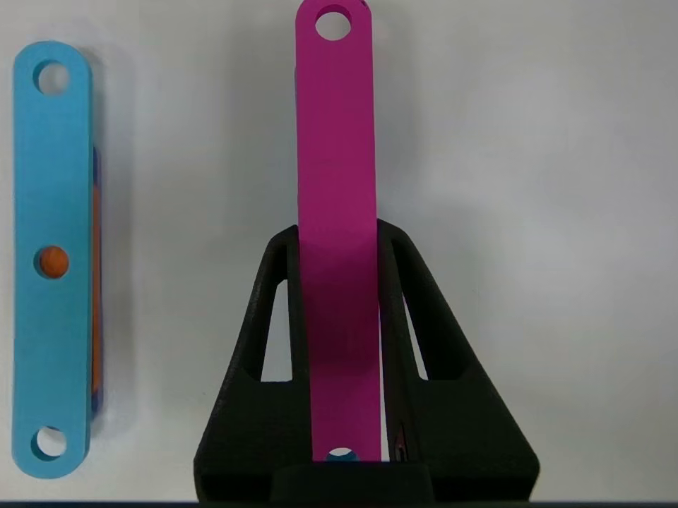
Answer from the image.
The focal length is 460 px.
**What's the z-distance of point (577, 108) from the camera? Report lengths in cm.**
Close to 15.5 cm.

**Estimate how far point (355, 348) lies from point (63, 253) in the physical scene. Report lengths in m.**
approx 0.086 m

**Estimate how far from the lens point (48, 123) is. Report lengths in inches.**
Around 4.7 in.

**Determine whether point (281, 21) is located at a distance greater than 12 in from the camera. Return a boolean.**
False

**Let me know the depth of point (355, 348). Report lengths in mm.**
I'd estimate 125 mm.

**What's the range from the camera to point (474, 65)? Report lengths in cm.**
Close to 14.9 cm.

